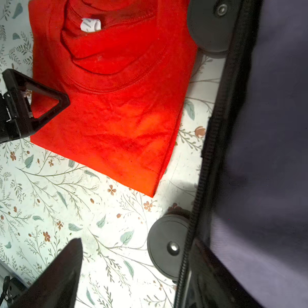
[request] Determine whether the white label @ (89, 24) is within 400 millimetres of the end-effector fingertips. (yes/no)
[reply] yes
